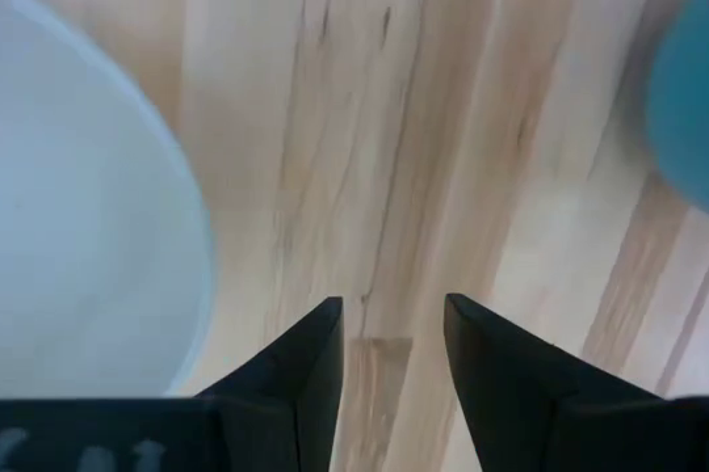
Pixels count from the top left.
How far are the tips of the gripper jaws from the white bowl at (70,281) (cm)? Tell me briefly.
Distance is 15.1cm.

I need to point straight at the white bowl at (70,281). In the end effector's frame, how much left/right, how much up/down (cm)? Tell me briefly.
Move 13.3cm left and 2.3cm down.

